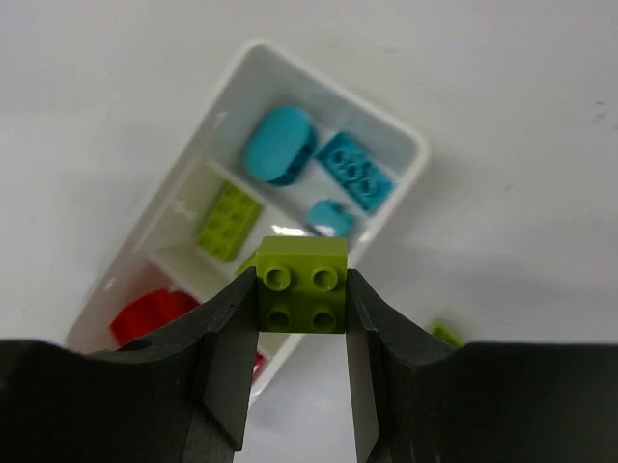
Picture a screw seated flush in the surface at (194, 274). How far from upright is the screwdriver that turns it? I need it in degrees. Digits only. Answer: 85
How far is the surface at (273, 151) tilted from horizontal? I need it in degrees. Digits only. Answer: 2
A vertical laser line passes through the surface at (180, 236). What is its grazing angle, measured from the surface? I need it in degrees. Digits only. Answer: 4
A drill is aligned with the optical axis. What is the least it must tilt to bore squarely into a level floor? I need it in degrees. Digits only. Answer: 14
